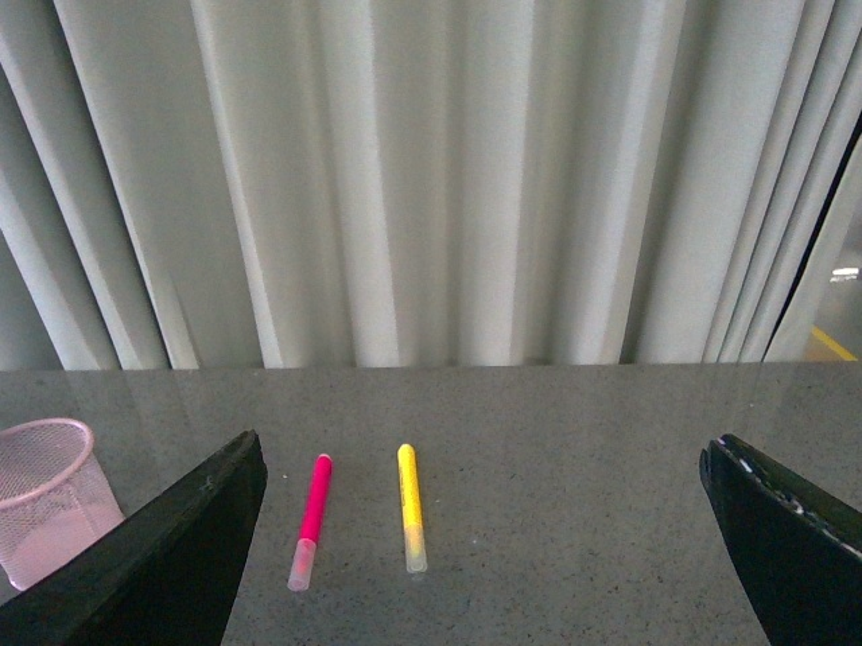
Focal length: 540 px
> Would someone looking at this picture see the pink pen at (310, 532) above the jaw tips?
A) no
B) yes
A
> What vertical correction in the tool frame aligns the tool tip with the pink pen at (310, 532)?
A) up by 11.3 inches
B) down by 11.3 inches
B
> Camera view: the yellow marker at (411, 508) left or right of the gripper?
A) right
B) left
B
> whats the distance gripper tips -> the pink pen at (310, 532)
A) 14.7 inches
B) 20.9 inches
A
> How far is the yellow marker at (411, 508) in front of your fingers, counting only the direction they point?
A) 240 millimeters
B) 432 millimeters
A
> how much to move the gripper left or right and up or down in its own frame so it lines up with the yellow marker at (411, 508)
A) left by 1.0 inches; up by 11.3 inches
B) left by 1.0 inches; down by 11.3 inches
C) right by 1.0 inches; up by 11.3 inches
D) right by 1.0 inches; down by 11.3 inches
B
